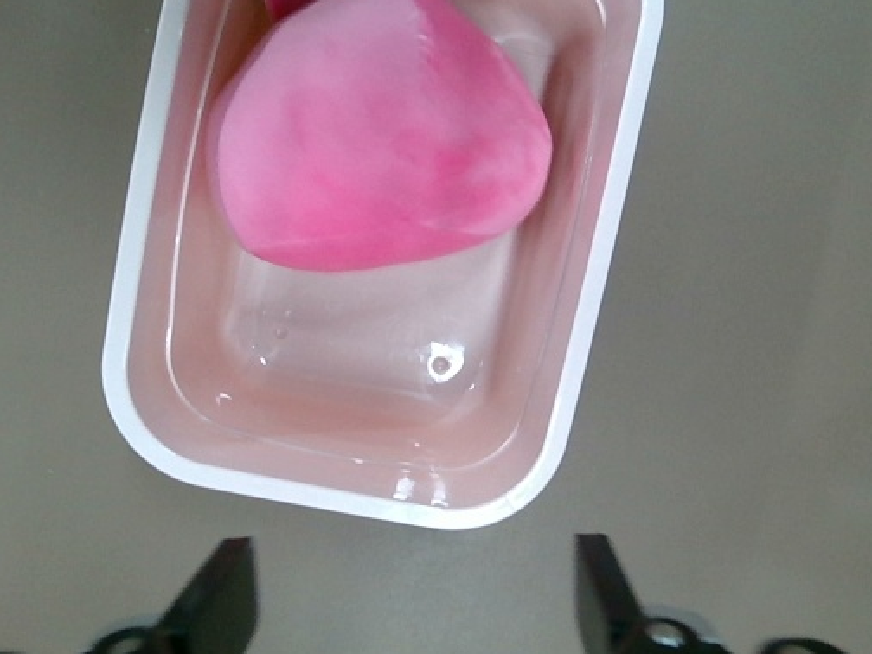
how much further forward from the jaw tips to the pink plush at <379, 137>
0.192 m.
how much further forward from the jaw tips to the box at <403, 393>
0.303 m.
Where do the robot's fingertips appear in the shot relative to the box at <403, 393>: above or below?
Below.
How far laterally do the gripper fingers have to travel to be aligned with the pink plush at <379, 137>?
0.028 m left.
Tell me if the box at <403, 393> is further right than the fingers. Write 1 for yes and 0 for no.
0
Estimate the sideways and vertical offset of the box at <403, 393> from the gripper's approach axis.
0.025 m left, 0.031 m down.
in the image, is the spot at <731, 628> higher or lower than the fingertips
Lower.
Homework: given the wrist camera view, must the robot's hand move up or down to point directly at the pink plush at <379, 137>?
Up.
